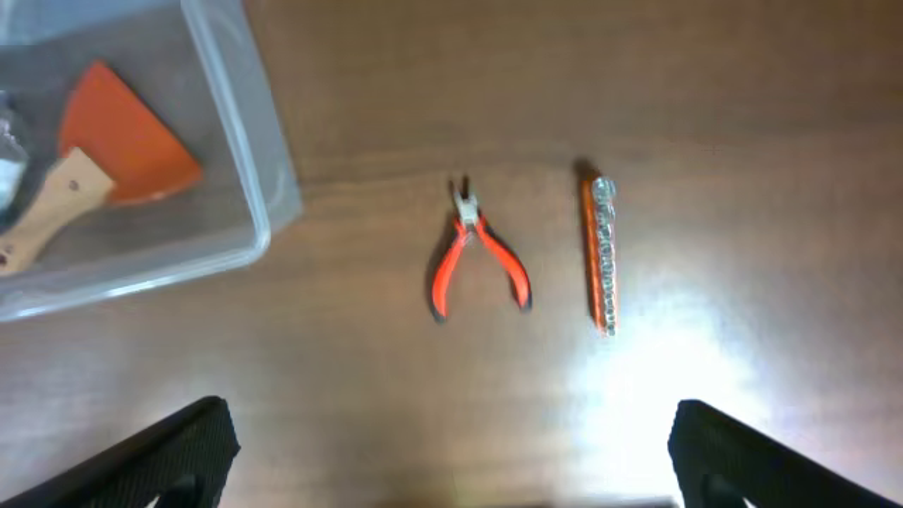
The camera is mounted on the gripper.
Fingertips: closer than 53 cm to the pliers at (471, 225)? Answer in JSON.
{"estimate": true}
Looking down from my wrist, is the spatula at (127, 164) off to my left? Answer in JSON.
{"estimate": true}
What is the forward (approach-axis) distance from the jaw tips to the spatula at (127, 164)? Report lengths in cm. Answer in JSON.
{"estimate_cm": 25.6}
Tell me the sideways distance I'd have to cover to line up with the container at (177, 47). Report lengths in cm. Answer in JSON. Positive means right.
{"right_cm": -19.3}
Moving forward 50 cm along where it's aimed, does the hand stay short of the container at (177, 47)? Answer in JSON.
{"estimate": false}
